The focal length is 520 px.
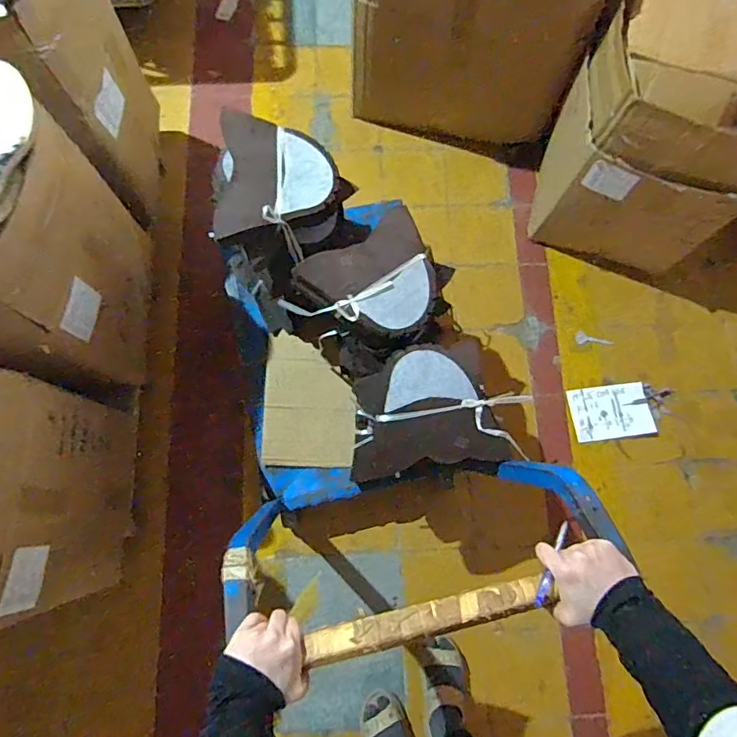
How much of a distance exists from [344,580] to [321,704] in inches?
10.72

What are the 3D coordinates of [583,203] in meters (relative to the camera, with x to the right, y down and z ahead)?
(0.535, -0.411, 1.303)

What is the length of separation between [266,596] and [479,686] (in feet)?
1.796

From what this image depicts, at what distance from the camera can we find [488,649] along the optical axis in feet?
4.182

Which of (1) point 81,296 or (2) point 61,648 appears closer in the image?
(1) point 81,296

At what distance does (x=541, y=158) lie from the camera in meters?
1.481

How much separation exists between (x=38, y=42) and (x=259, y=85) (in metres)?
0.806

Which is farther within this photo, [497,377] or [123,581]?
[497,377]

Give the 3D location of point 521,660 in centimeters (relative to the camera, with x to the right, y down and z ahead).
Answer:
(37.5, 71.3, 127.8)

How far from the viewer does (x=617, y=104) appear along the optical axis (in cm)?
107.9

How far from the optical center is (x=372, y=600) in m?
1.280

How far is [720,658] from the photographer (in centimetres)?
127.6

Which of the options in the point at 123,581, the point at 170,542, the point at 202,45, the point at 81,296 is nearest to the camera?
the point at 81,296

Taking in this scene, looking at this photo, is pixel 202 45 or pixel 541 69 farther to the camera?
pixel 202 45

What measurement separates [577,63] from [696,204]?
42.0cm

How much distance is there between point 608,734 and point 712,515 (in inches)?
23.60

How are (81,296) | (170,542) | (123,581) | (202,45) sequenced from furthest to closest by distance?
(202,45) > (170,542) > (123,581) > (81,296)

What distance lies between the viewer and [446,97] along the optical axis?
1.416 metres

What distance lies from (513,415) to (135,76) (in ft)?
4.134

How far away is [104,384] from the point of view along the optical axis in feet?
3.775

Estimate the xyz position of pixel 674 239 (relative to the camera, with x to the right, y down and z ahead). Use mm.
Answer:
(761, -320, 1300)

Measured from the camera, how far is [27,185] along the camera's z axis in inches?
31.28

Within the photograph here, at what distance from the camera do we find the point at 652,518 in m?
1.375
